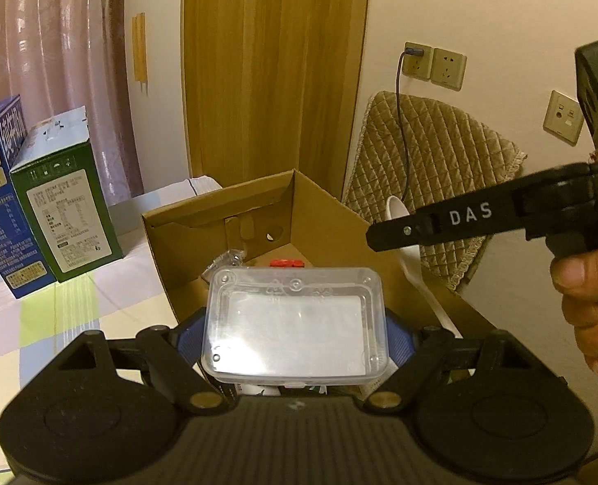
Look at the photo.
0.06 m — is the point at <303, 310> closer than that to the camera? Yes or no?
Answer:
no
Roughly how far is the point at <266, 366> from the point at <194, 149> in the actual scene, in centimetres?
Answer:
58.4 cm
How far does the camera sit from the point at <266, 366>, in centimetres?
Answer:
11.3 cm
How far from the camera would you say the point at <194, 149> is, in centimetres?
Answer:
60.0 cm
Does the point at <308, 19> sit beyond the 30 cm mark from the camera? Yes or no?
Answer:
yes
